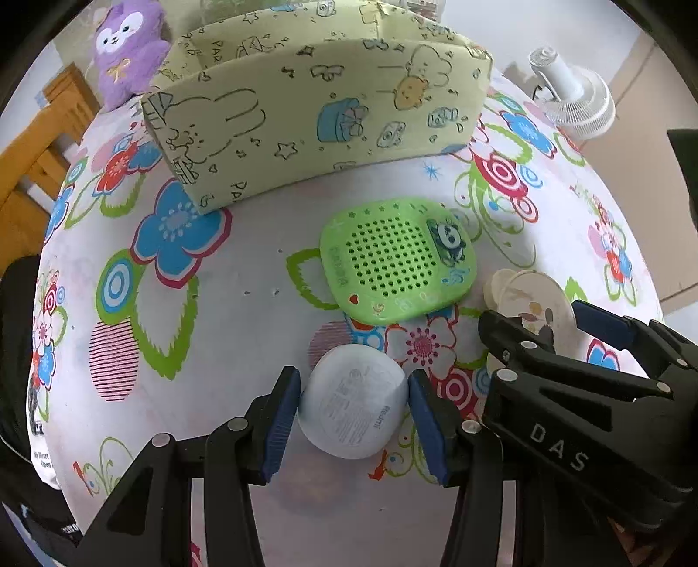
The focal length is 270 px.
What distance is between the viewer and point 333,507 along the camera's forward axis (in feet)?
0.370

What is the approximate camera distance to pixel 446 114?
5.28 inches

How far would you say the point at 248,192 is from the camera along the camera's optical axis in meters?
0.151

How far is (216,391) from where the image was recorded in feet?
0.413

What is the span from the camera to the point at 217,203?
0.147m

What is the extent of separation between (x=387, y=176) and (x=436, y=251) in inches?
2.66

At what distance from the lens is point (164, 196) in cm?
15.7

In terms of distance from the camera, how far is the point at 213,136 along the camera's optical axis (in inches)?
3.92

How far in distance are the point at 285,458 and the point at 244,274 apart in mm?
104

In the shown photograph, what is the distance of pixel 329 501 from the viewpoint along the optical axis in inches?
4.48

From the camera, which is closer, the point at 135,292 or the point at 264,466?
the point at 264,466

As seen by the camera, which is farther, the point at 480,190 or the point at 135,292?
the point at 480,190

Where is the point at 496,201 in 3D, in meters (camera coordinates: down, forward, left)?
(-0.080, 0.176, -0.112)

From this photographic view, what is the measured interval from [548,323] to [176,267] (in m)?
0.233

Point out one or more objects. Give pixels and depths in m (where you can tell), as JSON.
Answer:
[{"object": "white fan", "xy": [576, 96]}, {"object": "green perforated panda box", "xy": [397, 260], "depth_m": 0.145}, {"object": "white rounded Redmi case", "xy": [356, 412], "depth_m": 0.105}, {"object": "table", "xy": [244, 314], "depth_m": 0.138}, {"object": "purple plush toy", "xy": [124, 48]}]

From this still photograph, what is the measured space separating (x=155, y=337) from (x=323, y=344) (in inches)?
4.13

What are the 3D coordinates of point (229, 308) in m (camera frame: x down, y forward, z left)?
(0.002, 0.139, 0.068)
